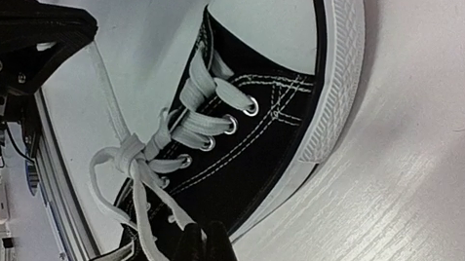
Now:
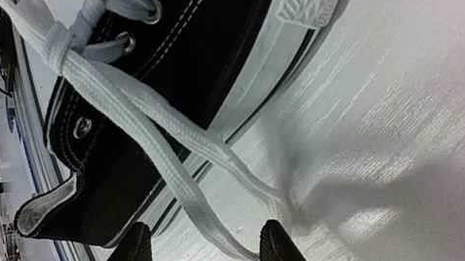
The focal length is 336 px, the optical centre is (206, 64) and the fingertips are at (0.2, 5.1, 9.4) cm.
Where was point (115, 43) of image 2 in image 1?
[176, 161]
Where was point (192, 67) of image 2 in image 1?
[239, 182]
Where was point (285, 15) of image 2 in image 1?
[302, 159]
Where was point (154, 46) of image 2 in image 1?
[206, 165]
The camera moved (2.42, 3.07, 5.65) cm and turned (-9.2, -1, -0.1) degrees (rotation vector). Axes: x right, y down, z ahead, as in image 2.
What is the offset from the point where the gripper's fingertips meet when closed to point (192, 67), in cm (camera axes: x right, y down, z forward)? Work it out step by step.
Match in image 1: (239, 182)
Lens distortion: too large to triangulate
Depth by eye ≈ 10.1 cm
Right of the camera = (x − centre x) × depth / focal length = (192 − 206) × 10.1 / 336 = -0.4 cm
Down from the camera = (y − centre y) × depth / focal length = (67 − 64) × 10.1 / 336 = 0.1 cm
From the fingertips = (right, down, depth) − fingertips = (-0.4, 0.1, 10.1) − (0.2, 5.1, 9.4) = (-0.6, -5.0, 0.7) cm
Would the fingertips close on that exact spot? no
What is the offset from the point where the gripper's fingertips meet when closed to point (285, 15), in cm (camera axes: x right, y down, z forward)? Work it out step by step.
Match in image 1: (302, 159)
Lens distortion: too large to triangulate
Depth by eye ≈ 8.3 cm
Right of the camera = (x − centre x) × depth / focal length = (285 − 206) × 8.3 / 336 = 2.0 cm
Down from the camera = (y − centre y) × depth / focal length = (15 − 64) × 8.3 / 336 = -1.2 cm
From the fingertips = (right, down, depth) − fingertips = (2.0, -1.2, 8.3) − (0.2, 5.1, 9.4) = (1.8, -6.3, -1.1) cm
Would the fingertips close on that exact spot? no
